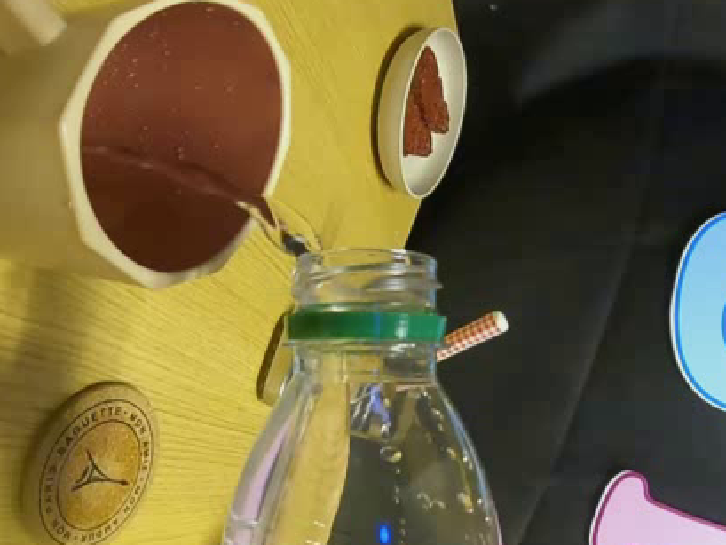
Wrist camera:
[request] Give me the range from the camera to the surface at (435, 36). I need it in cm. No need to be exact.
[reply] About 57 cm.
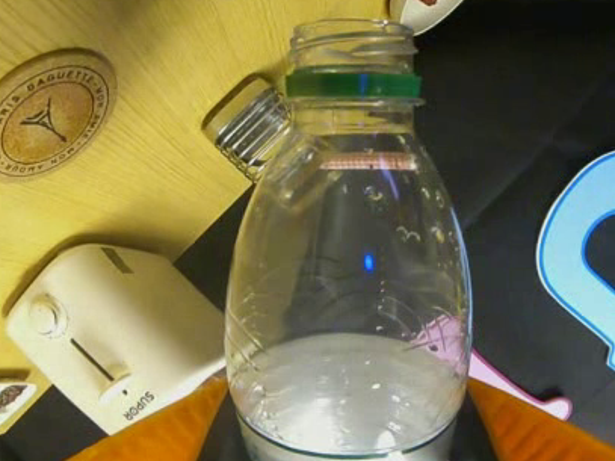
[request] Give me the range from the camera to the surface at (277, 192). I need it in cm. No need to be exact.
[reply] About 11 cm.
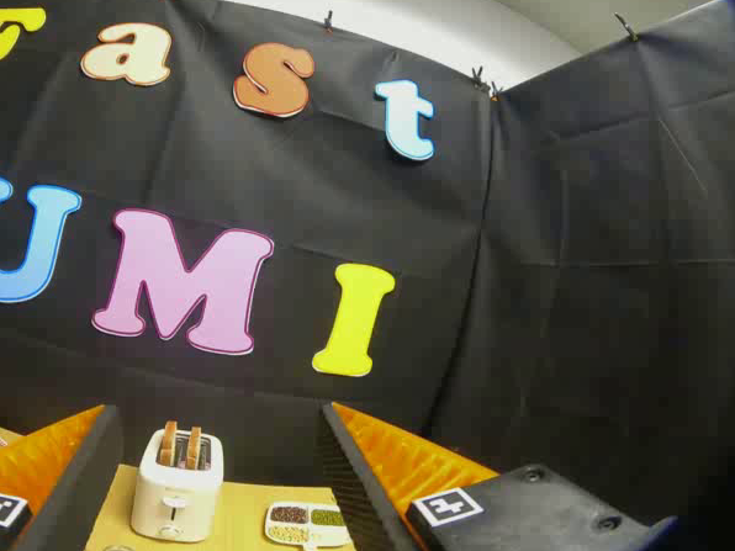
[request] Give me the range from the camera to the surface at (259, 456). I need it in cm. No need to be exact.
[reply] About 82 cm.
